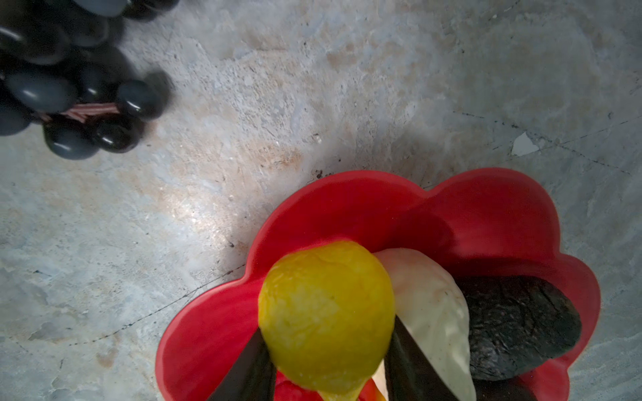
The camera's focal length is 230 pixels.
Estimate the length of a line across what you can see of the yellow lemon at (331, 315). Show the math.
Physical size ≈ 4.5 cm
Edge pixels: (265, 278), (387, 348)
Size in the image = √((387 - 265)² + (348 - 278)²) = 141 px
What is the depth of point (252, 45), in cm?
12.3
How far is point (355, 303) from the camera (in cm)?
6.8
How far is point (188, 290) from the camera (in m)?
0.153
